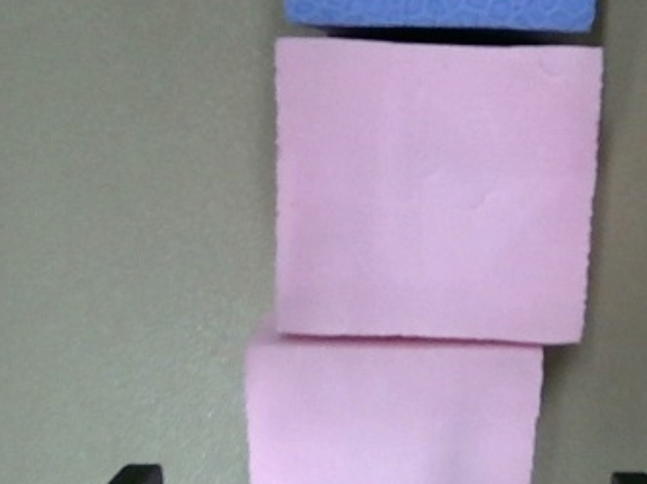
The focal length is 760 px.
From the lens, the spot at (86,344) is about 9.1 inches away.
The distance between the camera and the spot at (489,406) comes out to 6.1 inches.
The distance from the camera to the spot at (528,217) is 5.7 inches.
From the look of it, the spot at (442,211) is 5.8 inches from the camera.
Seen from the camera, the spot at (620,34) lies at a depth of 7.4 inches.
